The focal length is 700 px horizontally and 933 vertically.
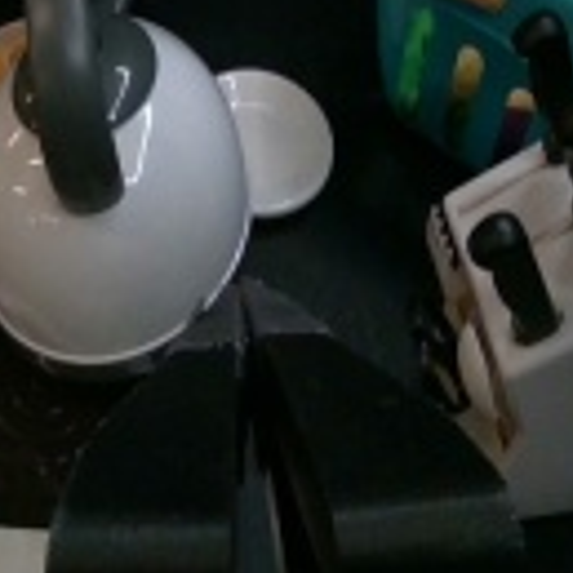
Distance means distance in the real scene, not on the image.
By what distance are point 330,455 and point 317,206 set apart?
340 mm

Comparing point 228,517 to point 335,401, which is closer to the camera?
point 228,517

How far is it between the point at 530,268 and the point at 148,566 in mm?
186

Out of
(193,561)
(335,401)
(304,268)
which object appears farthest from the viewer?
(304,268)

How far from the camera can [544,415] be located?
0.28 metres

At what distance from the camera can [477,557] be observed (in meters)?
0.08

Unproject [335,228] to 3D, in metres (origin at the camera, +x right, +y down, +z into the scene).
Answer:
(0.028, -0.026, 0.416)

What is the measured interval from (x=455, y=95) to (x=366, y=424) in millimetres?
339

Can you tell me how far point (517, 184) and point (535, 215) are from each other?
0.045 ft

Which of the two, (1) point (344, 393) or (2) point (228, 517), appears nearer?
(2) point (228, 517)

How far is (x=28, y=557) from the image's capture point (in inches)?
10.93

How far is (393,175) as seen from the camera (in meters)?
0.44

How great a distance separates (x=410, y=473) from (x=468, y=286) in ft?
0.68

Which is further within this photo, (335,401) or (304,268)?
(304,268)

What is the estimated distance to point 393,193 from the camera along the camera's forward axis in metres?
0.43

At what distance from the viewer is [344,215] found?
422mm

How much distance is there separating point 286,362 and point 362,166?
344mm

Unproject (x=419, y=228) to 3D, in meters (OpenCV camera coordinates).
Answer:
(0.078, -0.026, 0.424)

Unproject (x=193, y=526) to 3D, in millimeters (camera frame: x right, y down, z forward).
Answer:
(-10, 19, 75)

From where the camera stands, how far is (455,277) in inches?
11.64

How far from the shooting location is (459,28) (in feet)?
1.22

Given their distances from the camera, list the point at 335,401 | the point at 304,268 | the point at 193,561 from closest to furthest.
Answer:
the point at 193,561
the point at 335,401
the point at 304,268

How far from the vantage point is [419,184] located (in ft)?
1.45
